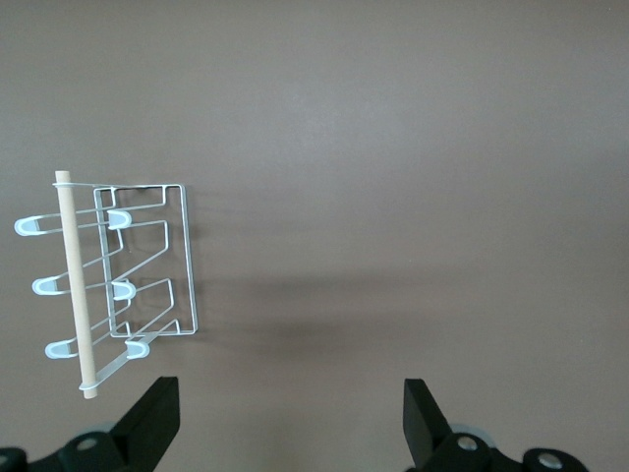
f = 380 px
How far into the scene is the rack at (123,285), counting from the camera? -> It's 16.6 in away.
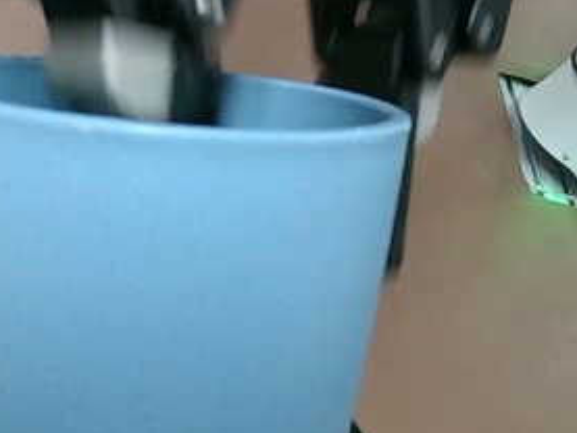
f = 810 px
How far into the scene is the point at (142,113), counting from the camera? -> It's 4.9 in away.
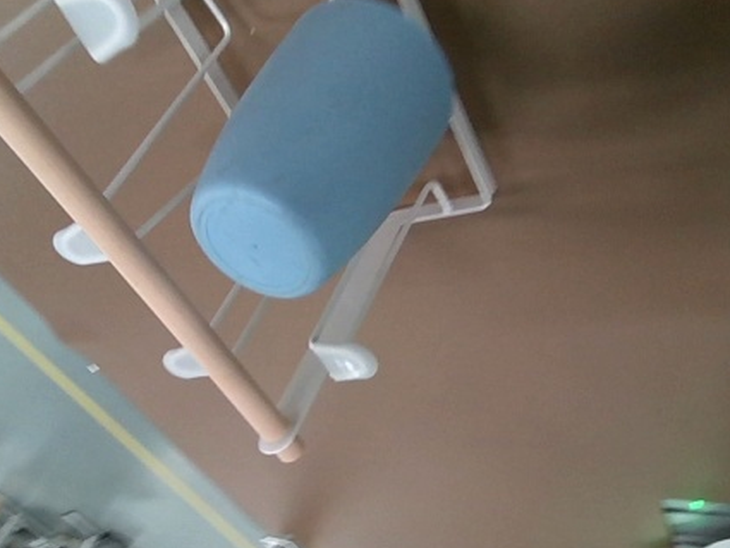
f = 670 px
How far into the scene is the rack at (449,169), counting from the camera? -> It's 14.7 in away.
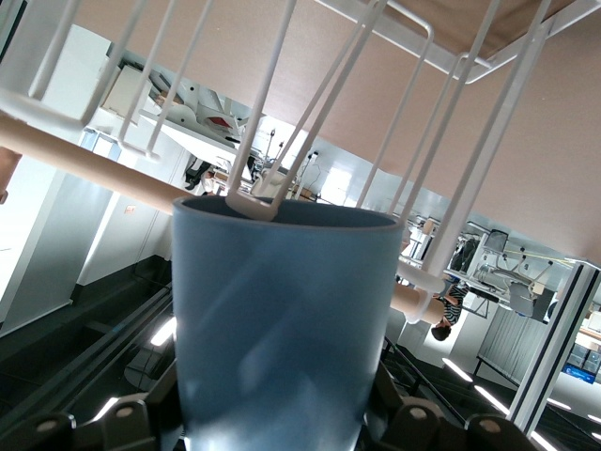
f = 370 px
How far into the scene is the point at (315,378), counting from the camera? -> It's 4.5 in away.
